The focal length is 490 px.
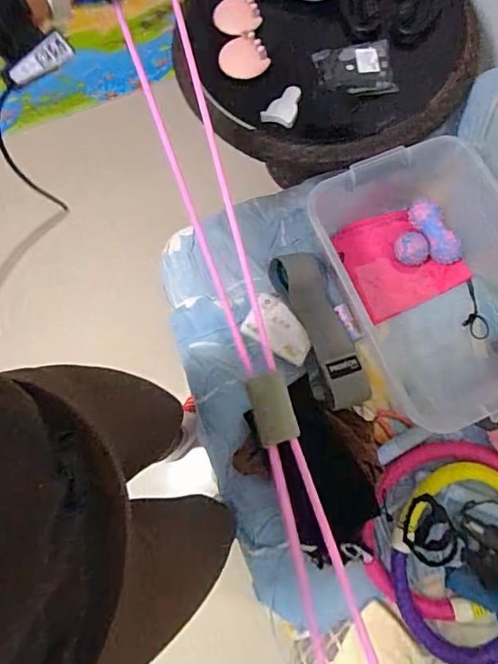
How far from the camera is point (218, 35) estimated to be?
879 mm

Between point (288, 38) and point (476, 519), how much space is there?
3.071 feet

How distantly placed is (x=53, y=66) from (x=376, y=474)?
2.573 ft

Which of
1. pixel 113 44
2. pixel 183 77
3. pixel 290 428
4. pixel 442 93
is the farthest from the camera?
pixel 113 44

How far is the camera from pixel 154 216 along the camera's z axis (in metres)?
1.605

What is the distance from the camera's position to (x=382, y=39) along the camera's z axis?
829mm

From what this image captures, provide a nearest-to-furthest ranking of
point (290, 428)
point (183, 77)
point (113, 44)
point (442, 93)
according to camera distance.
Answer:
point (290, 428) < point (442, 93) < point (183, 77) < point (113, 44)

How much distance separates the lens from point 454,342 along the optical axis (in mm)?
984

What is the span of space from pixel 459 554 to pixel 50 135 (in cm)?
158.2

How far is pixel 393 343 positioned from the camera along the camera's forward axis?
0.995 meters

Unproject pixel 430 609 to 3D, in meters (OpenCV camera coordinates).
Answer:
(0.299, 0.422, 0.897)

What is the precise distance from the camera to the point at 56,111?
1.533 m

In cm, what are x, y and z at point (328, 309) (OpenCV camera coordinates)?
(16.0, -5.5, 96.6)

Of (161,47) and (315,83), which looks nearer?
(315,83)

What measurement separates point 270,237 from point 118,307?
2.512 ft

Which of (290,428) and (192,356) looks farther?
(192,356)

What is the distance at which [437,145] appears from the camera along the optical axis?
836 millimetres

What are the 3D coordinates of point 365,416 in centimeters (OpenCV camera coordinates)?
(22.3, 14.1, 96.8)

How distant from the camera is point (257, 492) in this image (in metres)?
0.966

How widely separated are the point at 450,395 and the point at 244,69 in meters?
0.744

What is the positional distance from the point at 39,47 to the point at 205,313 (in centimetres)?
66.0

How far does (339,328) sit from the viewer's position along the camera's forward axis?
959 millimetres

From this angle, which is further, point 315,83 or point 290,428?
point 315,83
